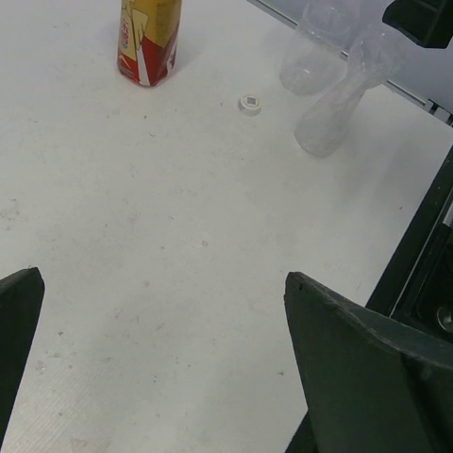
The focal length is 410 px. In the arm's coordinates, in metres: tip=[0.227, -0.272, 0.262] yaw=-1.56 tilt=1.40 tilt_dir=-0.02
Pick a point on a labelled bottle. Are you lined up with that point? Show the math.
Labelled bottle: pixel (152, 60)
Where the gripper would land if lowered straight down: (124, 386)
Offset right in the picture ~ 0.006 m
Offset up in the picture ~ 0.369 m
Picture right, in the arm's axes = (cos(yaw), sin(yaw)) = (cos(-1.56), sin(-1.56)) = (0.011, -1.000)
Picture up, in the arm's axes = (-sin(yaw), cos(yaw)) = (1.000, 0.011)
Move = offset right * picture right + offset up * picture up = 0.006 * (0.011, -1.000) + 0.369 * (1.000, 0.011) = (0.369, -0.002) m
New position = tip + move = (0.227, -0.272) + (0.369, -0.002) = (0.596, -0.274) m
Distance to move = sqrt(0.369**2 + (-0.002)**2) = 0.369 m
Lined up (within 0.02 m)? 0.369 >= 0.02, so no
